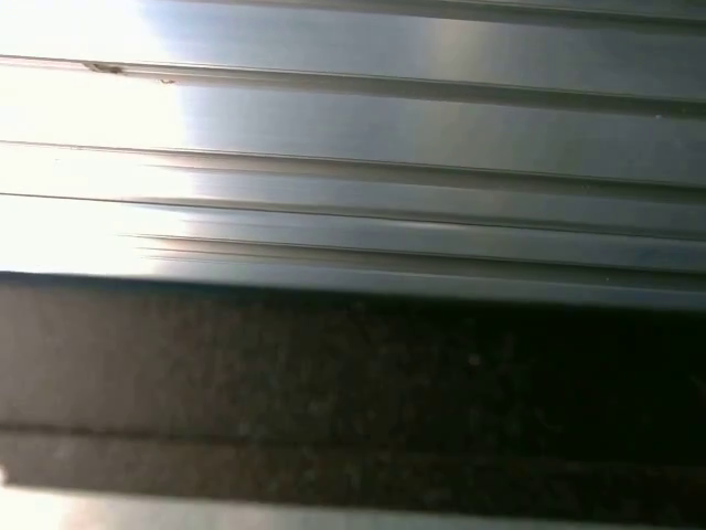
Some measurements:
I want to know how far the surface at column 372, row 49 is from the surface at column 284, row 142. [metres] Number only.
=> 0.060
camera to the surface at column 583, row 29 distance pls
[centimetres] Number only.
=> 20.3
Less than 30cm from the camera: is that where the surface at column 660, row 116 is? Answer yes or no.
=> yes
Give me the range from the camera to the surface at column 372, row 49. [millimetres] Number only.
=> 204
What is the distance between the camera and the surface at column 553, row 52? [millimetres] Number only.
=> 203
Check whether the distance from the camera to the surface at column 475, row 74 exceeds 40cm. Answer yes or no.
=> no
